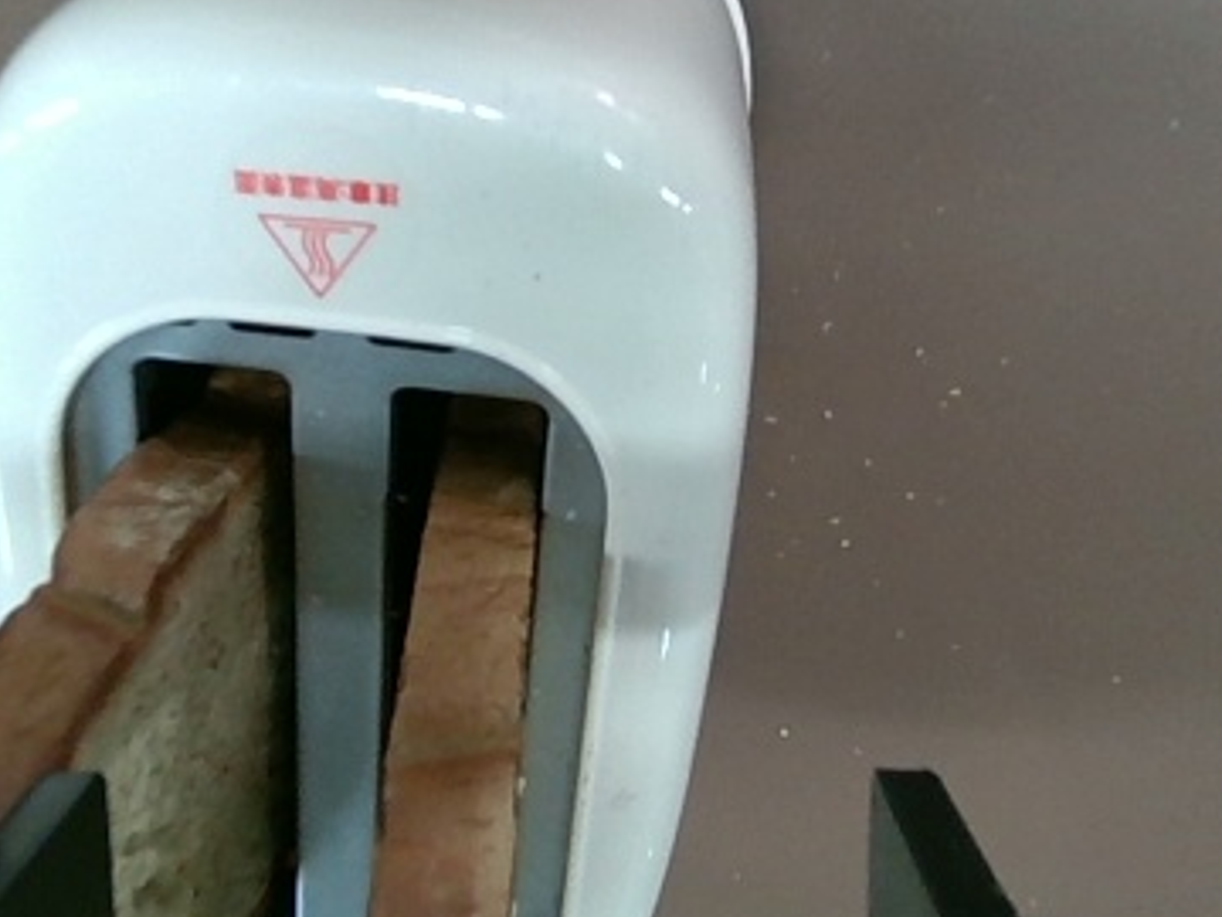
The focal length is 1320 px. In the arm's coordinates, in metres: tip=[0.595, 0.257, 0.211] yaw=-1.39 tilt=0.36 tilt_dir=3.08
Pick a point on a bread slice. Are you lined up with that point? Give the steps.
Bread slice: pixel (442, 874)
Going straight down, the gripper lands at: (511, 710)
Gap right in the image ≈ -0.007 m
Gap up in the image ≈ -0.009 m
Image right, in the arm's axes = (cos(yaw), sin(yaw)) = (cos(-1.39), sin(-1.39)) = (0.180, -0.984)
Image up, in the arm's axes = (-sin(yaw), cos(yaw)) = (0.984, 0.180)
Move = gap right * image right + gap up * image up = -0.007 * (0.180, -0.984) + (-0.009) * (0.984, 0.180) = (-0.010, 0.005) m
New position = tip + move = (0.595, 0.257) + (-0.010, 0.005) = (0.585, 0.262) m
Distance to move = sqrt((-0.010)^2 + 0.005^2) = 0.011 m
Lined up (within 0.02 m)? 0.011 < 0.02, so yes
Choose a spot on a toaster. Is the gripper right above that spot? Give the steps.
Toaster: pixel (442, 171)
Going straight down, the gripper lands at: (511, 710)
Gap right in the image ≈ -0.012 m
Gap up in the image ≈ 0.064 m
Image right, in the arm's axes = (cos(yaw), sin(yaw)) = (cos(-1.39), sin(-1.39)) = (0.180, -0.984)
Image up, in the arm's axes = (-sin(yaw), cos(yaw)) = (0.984, 0.180)
Move = gap right * image right + gap up * image up = -0.012 * (0.180, -0.984) + 0.064 * (0.984, 0.180) = (0.061, 0.023) m
New position = tip + move = (0.595, 0.257) + (0.061, 0.023) = (0.656, 0.280) m
Distance to move = sqrt(0.061^2 + 0.023^2) = 0.065 m
Lined up (within 0.02 m)? 0.065 >= 0.02, so no
